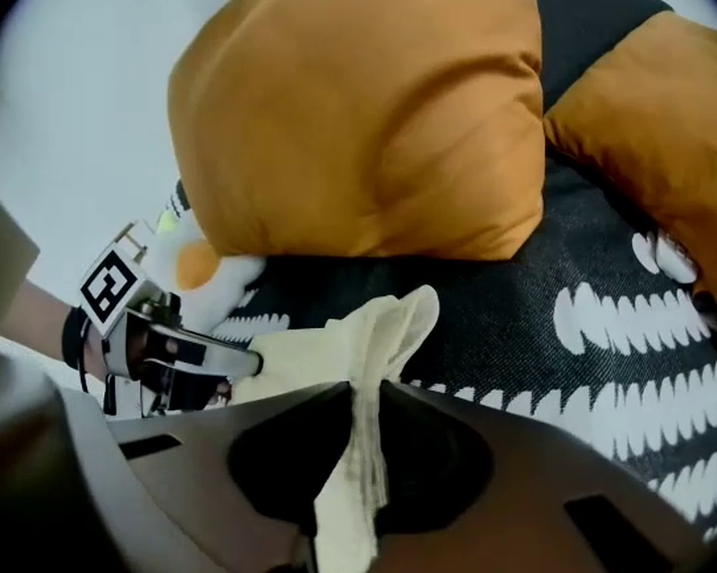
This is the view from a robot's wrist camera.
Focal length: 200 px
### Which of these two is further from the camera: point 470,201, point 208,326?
point 208,326

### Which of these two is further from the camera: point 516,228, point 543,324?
point 516,228

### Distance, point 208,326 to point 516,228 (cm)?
48.5cm

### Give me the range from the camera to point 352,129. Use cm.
12.3cm

